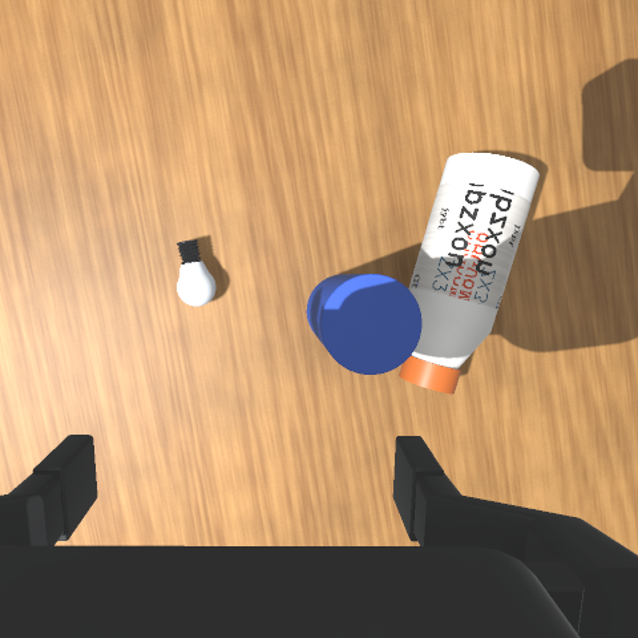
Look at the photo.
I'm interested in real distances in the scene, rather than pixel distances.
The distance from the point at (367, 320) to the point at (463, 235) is 0.075 m.
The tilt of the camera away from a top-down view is 8°.
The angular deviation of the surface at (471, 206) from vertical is 59°.
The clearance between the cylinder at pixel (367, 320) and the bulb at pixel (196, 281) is 0.052 m.
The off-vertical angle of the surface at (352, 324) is 90°.
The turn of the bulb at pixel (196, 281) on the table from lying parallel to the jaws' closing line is 79°.
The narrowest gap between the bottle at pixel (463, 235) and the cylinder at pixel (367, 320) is 0.008 m.
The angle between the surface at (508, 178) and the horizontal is 2°.
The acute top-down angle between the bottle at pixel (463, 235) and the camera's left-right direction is 74°.
